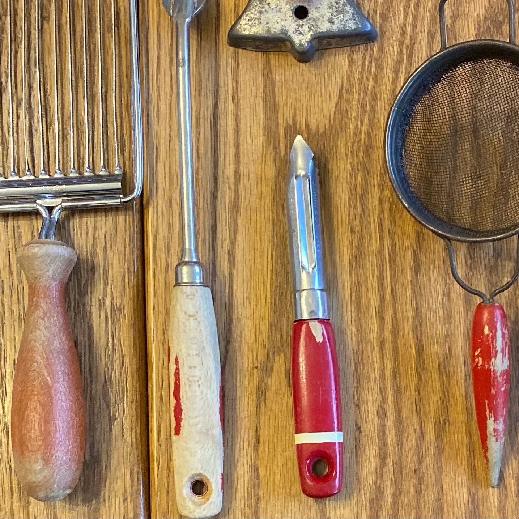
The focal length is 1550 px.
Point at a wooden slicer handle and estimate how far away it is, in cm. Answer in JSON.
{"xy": [46, 380], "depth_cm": 65.1}
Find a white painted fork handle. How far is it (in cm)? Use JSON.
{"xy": [196, 400], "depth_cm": 65.7}
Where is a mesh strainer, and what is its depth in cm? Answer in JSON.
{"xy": [481, 175], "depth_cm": 68.3}
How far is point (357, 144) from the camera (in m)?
0.696
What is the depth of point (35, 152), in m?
0.691
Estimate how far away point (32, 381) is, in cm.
65.1
